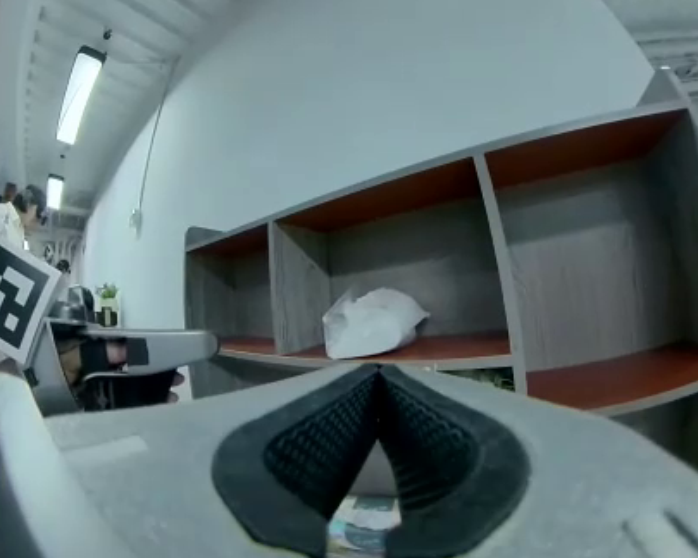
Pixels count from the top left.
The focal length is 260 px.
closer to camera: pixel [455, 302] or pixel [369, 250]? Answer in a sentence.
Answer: The closer one is pixel [455, 302].
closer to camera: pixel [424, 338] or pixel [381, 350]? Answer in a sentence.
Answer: The closer one is pixel [381, 350].
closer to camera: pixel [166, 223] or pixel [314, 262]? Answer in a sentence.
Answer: The closer one is pixel [314, 262].
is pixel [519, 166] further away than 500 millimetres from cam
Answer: nope
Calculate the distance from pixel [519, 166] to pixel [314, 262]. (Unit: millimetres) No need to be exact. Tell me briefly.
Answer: Best guess: 342 millimetres.
